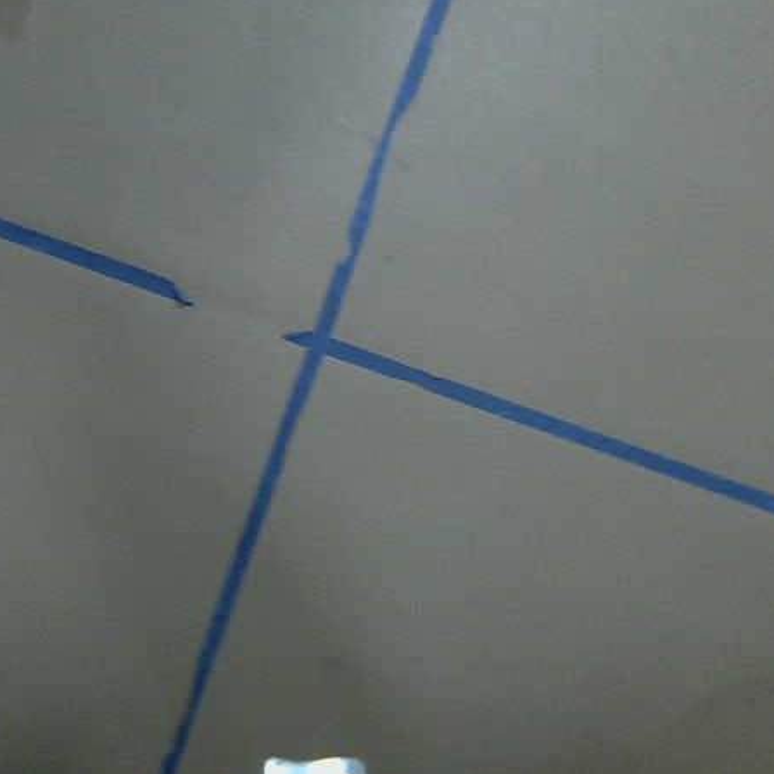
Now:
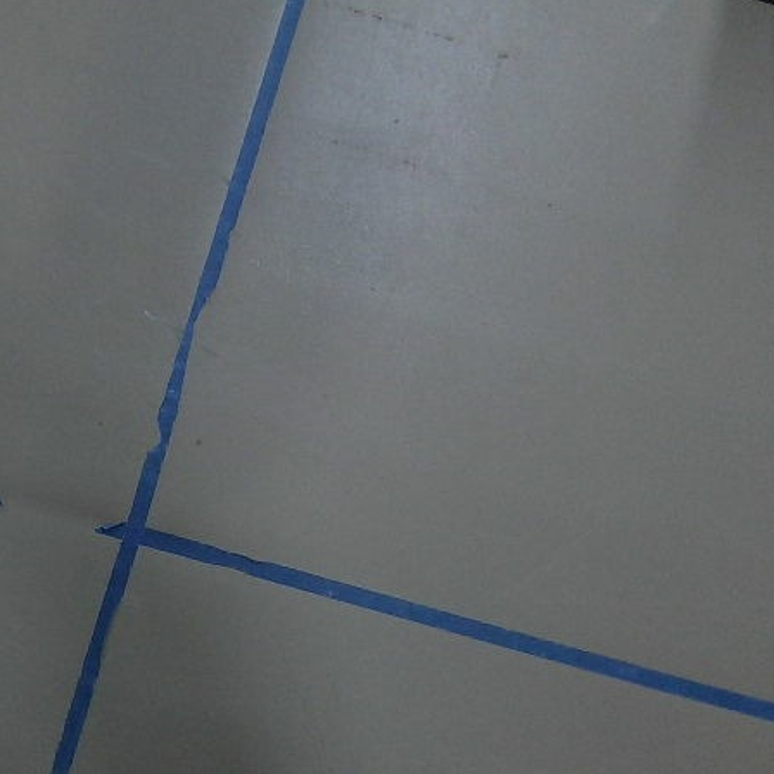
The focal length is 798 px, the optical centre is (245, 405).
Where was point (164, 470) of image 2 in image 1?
[353, 283]
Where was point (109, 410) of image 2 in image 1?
[302, 218]
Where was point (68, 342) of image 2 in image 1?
[263, 145]
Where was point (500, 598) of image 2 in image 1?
[665, 427]
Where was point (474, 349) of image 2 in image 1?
[670, 180]
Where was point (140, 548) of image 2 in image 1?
[324, 357]
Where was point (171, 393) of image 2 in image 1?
[363, 205]
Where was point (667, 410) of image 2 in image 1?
out of view
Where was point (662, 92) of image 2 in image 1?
out of view
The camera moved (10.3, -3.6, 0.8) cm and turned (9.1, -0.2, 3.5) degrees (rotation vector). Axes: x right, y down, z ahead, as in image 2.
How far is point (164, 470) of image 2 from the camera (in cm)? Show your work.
Same point in image 1: (353, 283)
Lens distortion: small
Without the rotation = (353, 283) rotated by (-9.1, 0.2, -3.5) degrees = (351, 404)
Disparity in x = 351 − 164 = 187 px
Pixels from centre = 351 − 245 = 106 px
Depth = (focal length × move right − pixels from centre × move ahead) ÷ disparity = (798 × 10.3 − 106 × 0.8) ÷ 187 = (8219.4 − 84.8) ÷ 187 = 8134.6 ÷ 187 = 43.5 cm
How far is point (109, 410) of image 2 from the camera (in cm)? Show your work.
Same point in image 1: (302, 218)
Lens distortion: small
Without the rotation = (302, 218) rotated by (-9.1, 0.2, -3.5) degrees = (296, 345)
Disparity in x = 296 − 109 = 187 px
Pixels from centre = 296 − 245 = 51 px
Depth = (focal length × move right − pixels from centre × move ahead) ÷ disparity = (798 × 10.3 − 51 × 0.8) ÷ 187 = (8219.4 − 40.8) ÷ 187 = 8178.6 ÷ 187 = 43.7 cm
